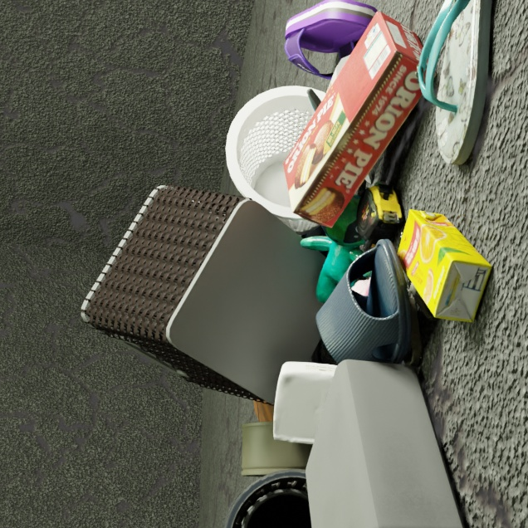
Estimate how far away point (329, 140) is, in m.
1.00
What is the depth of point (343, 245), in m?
0.98
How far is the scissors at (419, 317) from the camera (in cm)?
82.2
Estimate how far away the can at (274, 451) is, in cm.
111.7
